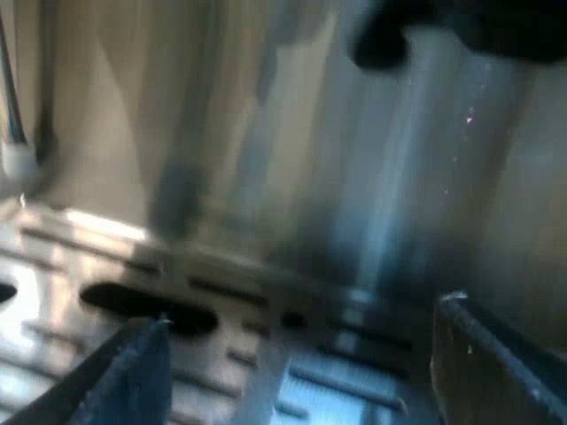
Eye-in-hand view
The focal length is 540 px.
I'm trying to tell which is farther from the camera, the point at 135,177 or the point at 531,236.
the point at 135,177
What's the distance to the espresso machine @ 354,177 from the camera position?
20.7 centimetres
Distance between the espresso machine @ 354,177 and the point at 86,265 please
11.7 centimetres
In this picture, how far from the camera is the point at 366,166?
20.4 centimetres
How far are the point at 366,166 and the point at 135,177 from each other?
9.9 centimetres
For this image, determine the depth of the point at 86,265.
22.7 centimetres
Measure how far the point at 342,181 and the point at 204,105 are from each other.
6.0 centimetres
